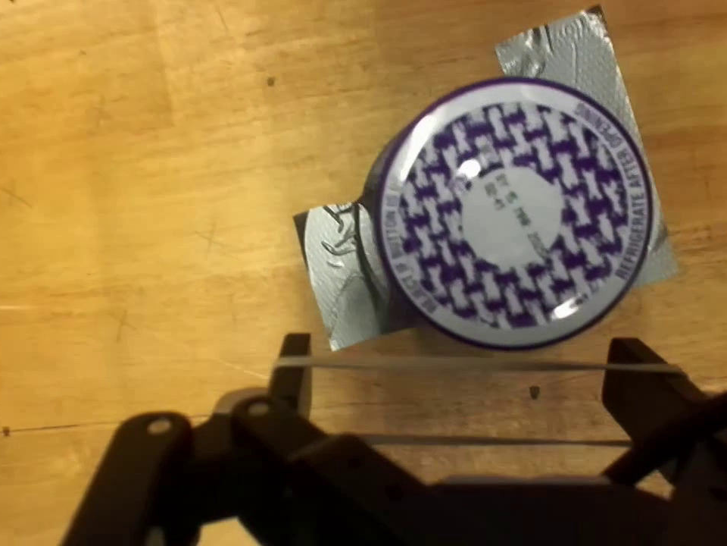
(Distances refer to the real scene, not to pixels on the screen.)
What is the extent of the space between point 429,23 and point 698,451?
0.22 metres

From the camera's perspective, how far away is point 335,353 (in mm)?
282

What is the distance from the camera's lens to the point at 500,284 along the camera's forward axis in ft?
0.45

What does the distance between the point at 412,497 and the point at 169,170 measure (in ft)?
0.79

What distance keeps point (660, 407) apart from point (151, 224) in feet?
0.80

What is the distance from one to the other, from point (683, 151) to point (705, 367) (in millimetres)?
101

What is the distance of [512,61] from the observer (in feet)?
0.84

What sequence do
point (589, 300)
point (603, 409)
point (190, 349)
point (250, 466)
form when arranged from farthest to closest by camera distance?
point (190, 349) > point (603, 409) > point (589, 300) > point (250, 466)

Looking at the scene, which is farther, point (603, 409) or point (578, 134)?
point (603, 409)

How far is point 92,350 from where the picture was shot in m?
0.30

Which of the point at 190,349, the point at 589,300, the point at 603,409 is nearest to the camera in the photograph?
the point at 589,300

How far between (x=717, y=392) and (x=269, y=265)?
0.728 feet

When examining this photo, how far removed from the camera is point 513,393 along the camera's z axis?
0.27m

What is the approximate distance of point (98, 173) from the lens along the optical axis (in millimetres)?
287

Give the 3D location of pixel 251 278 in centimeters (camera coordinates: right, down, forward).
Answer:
(-5.7, 0.3, 28.3)

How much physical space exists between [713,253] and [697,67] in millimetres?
84

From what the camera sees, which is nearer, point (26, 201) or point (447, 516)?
point (447, 516)

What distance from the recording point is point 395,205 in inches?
5.49

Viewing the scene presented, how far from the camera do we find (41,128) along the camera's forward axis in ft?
0.95

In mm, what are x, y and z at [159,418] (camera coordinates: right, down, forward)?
(-40, 28, 108)

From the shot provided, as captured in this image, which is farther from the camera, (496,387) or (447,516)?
(496,387)

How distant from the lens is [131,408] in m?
0.30

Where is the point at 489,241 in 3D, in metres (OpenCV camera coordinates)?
(0.031, -0.008, 0.137)
